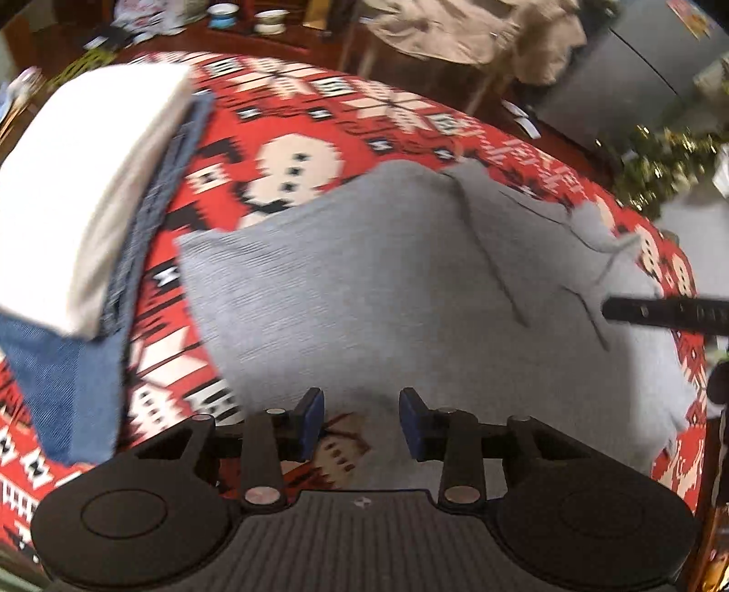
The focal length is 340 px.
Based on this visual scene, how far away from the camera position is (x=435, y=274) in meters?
0.262

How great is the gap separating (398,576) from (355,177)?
0.284 meters

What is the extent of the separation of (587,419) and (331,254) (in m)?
0.281

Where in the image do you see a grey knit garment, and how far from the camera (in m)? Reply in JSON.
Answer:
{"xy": [364, 292], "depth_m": 0.242}

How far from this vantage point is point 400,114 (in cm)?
31.4

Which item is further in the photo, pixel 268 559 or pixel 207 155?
pixel 207 155

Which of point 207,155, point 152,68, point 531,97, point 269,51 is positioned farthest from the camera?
point 531,97

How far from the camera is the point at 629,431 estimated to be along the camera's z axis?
27.5cm

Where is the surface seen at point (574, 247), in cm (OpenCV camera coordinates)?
(22.7, -7.7, 31.0)

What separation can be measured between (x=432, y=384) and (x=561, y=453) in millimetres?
162

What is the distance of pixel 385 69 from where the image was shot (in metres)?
1.086

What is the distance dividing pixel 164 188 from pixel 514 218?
0.306 metres

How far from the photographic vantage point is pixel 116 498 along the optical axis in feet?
0.157

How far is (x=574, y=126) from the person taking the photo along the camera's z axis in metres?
1.142

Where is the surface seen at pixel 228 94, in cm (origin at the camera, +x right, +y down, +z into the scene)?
(-14.0, -22.8, 27.0)

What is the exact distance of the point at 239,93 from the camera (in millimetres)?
274

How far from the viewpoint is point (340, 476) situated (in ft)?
0.681

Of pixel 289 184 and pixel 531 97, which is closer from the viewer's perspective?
pixel 289 184
